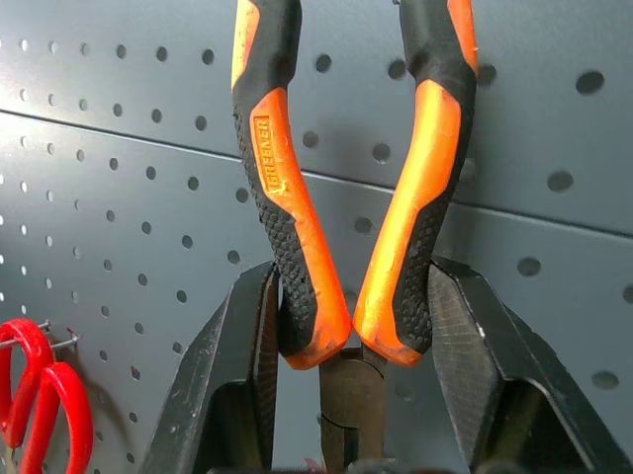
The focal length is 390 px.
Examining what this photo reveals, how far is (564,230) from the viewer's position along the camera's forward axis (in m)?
0.102

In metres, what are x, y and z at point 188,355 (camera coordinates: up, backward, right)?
(-0.021, -0.069, -0.022)

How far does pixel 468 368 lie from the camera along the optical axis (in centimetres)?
7.1

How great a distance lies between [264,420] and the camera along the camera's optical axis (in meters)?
0.067

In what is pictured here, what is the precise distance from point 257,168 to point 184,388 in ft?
0.145

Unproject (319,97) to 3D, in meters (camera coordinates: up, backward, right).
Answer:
(0.046, -0.127, 0.003)

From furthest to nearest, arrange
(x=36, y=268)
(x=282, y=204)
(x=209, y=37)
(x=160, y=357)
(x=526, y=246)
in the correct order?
(x=36, y=268) > (x=160, y=357) > (x=209, y=37) > (x=526, y=246) > (x=282, y=204)

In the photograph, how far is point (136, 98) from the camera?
161 mm

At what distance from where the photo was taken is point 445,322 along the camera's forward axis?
0.082 m

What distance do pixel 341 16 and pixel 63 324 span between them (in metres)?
0.202

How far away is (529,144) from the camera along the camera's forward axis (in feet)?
0.336

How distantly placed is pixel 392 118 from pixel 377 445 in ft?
0.293

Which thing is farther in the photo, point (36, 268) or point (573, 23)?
point (36, 268)

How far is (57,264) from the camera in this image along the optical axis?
202 millimetres

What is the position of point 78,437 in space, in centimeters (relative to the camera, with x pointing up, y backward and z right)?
(-9.0, -17.1, -10.4)

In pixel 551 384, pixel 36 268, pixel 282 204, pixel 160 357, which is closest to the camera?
pixel 551 384

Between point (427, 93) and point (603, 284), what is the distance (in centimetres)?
6.9

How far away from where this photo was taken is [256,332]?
0.071m

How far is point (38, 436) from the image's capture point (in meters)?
0.193

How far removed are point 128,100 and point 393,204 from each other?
5.29 inches

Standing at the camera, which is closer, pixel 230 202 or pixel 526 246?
pixel 526 246

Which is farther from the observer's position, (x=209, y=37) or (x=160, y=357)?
(x=160, y=357)

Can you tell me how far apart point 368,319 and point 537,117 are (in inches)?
2.76
